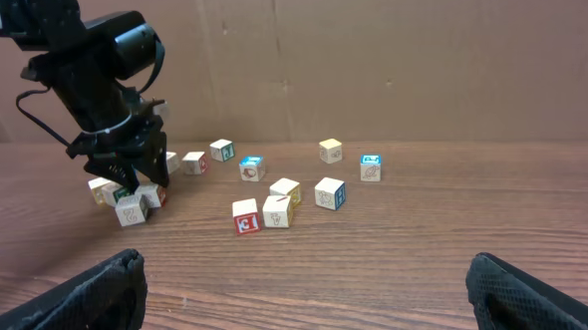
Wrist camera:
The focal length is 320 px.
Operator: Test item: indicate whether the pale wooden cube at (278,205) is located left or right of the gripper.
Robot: left
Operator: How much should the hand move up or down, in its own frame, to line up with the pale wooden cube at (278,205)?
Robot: 16.0 centimetres down
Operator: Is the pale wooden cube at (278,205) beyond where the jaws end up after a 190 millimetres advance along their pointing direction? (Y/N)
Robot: Y
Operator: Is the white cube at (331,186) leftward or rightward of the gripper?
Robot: right
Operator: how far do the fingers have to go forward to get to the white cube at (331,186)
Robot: approximately 30.1 centimetres
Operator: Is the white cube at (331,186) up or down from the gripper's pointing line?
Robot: down
